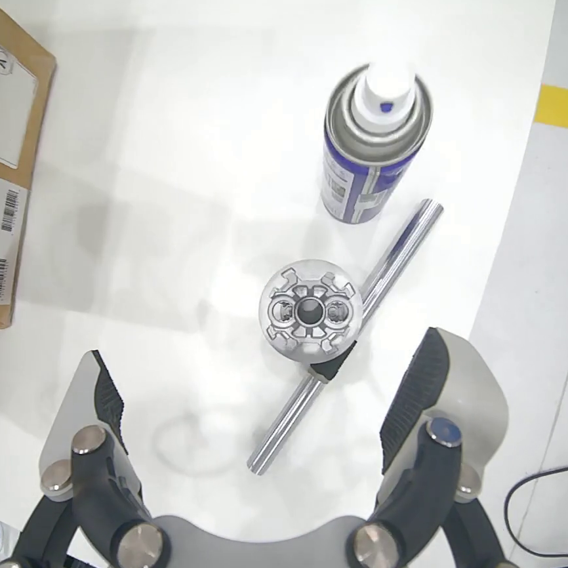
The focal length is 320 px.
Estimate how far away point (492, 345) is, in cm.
71.9
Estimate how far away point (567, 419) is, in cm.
69.2
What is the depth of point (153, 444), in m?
0.272
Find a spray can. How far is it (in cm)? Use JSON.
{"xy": [377, 120], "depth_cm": 12.0}
